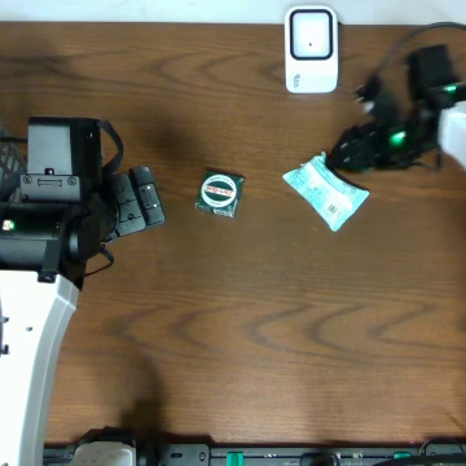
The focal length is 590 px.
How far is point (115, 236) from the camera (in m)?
0.64
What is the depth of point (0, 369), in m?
0.41
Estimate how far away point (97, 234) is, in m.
0.51
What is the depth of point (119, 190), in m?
0.63
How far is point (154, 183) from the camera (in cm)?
65.6
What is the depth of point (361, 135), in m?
0.83
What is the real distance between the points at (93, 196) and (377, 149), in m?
0.41
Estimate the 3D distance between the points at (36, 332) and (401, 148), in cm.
55.2
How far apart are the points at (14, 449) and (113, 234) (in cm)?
27.8
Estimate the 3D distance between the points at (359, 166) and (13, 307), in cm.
53.0
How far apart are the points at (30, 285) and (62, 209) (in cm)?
6.5
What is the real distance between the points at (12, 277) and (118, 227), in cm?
20.2
